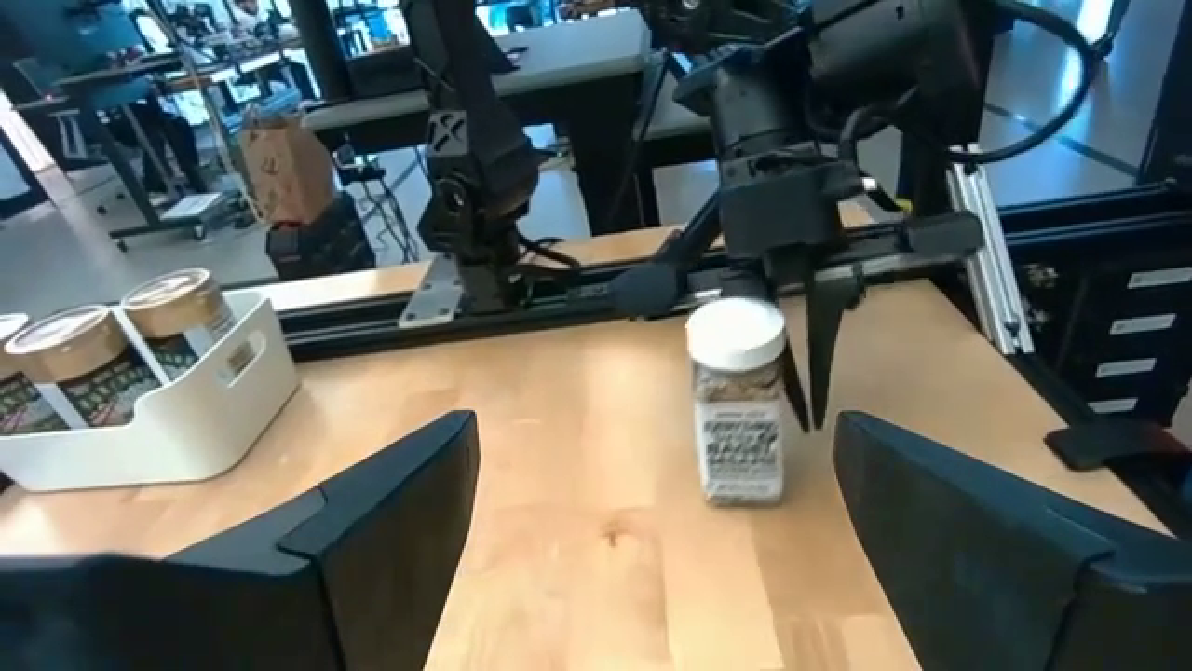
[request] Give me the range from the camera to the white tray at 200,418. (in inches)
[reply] Roughly 15.7 in from the viewpoint.
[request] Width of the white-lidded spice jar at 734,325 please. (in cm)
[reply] Close to 4.3 cm.
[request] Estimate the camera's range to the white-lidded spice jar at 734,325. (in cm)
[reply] That's 29.2 cm.
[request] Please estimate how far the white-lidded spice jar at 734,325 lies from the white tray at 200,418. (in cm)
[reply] My estimate is 35.4 cm.
